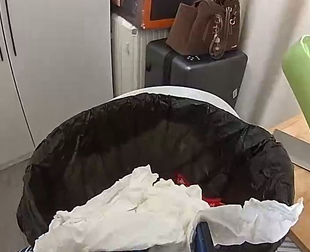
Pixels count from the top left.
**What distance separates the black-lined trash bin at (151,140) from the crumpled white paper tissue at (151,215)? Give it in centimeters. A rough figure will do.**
25

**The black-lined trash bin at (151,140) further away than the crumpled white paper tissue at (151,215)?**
Yep

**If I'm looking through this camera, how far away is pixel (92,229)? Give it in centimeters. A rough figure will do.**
10

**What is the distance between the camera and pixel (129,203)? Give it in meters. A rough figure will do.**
0.11

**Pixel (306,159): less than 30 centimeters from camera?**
Nope

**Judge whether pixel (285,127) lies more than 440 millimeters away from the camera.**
Yep

